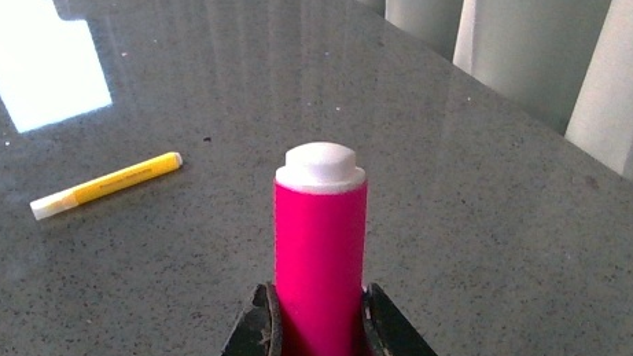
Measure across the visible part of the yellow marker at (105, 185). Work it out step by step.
True size ≈ 13.3 cm
Edges: (34, 211), (181, 158)
Apparent size = √((181 − 34)² + (211 − 158)²) = 156 px
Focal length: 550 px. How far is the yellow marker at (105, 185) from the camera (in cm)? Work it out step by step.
Depth = focal length × true size / apparent size = 550 × 13.3 / 156 = 46.9 cm
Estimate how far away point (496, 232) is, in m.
0.414
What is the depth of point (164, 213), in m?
0.456
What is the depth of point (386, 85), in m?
0.577
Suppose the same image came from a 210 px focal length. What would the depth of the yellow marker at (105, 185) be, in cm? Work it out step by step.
Depth = focal length × true size / apparent size = 210 × 13.3 / 156 = 17.9 cm
